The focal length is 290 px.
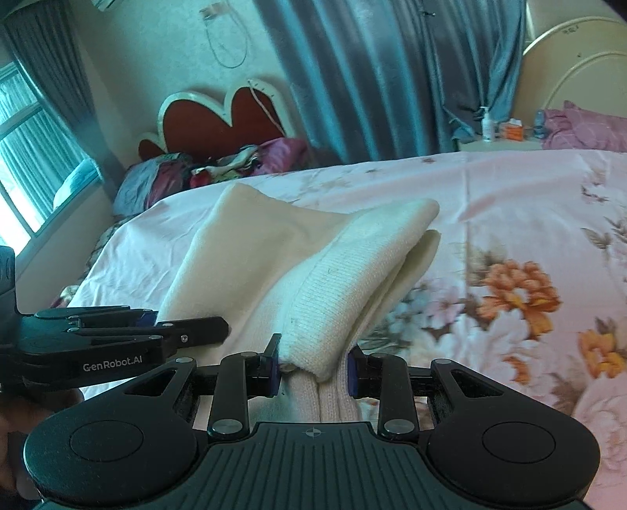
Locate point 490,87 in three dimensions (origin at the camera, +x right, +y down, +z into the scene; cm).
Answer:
(87.7, -91.1, 103.9)

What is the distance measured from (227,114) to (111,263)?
1412 mm

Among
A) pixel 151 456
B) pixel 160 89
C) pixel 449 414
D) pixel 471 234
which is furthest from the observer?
pixel 160 89

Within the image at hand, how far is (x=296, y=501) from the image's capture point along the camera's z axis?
0.038 m

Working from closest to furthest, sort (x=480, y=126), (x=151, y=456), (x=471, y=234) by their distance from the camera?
1. (x=151, y=456)
2. (x=471, y=234)
3. (x=480, y=126)

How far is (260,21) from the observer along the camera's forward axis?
110.9 cm

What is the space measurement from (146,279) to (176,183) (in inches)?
55.09

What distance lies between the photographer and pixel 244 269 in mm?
191

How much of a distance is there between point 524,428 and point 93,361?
0.525 ft

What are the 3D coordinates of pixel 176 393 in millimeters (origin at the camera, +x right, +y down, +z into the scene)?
(-36, 32, 66)

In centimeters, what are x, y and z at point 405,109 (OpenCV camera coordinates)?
(47.7, -84.5, 130.9)

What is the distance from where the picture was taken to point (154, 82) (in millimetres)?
1585

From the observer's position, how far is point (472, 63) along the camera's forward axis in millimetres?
1003

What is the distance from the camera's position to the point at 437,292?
11.67 inches

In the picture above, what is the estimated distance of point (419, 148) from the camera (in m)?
1.417

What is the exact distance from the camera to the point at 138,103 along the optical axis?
174.3cm

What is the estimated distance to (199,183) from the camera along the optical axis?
4.711ft

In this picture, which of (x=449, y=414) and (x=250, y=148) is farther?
(x=250, y=148)

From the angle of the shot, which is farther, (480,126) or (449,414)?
(480,126)

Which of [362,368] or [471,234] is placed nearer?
[362,368]

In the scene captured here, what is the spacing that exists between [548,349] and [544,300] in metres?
0.058

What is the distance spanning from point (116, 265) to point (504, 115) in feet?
5.517

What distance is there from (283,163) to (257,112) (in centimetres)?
43.3
